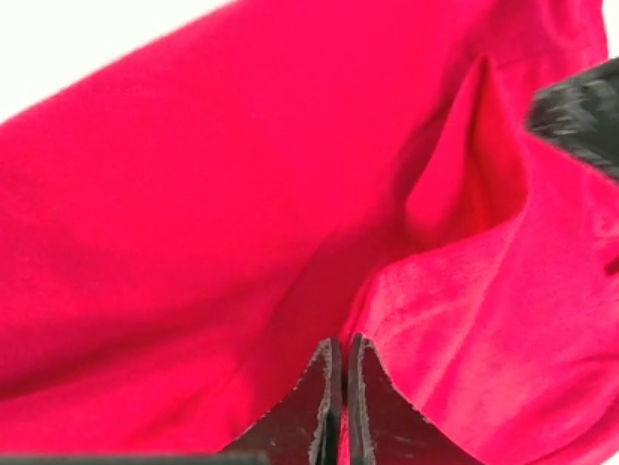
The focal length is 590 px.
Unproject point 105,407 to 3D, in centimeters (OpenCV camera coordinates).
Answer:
(-5.8, 5.0, 16.9)

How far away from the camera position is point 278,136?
0.626ft

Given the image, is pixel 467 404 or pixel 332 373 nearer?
pixel 332 373

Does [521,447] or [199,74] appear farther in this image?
[521,447]

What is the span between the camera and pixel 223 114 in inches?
7.15

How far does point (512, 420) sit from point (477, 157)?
10.9 centimetres

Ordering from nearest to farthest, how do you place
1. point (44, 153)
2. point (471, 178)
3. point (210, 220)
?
point (44, 153)
point (210, 220)
point (471, 178)

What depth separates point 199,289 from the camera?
183 mm

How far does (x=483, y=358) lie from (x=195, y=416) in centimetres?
11.6

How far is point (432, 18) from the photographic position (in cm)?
21.2

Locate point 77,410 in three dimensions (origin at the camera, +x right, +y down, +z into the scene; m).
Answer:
(-0.065, 0.050, 0.166)

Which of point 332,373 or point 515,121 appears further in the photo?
point 515,121

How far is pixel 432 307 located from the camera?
0.660ft

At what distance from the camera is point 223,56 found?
0.179m

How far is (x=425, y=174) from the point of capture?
209mm

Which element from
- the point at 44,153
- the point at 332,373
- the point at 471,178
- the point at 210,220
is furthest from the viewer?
the point at 471,178

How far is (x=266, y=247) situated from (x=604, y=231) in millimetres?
149

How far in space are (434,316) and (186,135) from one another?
0.334ft

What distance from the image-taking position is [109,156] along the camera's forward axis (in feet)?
0.551

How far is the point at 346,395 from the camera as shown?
4.18 inches

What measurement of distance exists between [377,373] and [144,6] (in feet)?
0.385

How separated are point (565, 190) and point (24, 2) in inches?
7.66

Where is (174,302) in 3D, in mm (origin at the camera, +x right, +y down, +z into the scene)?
(-41, 21, 179)
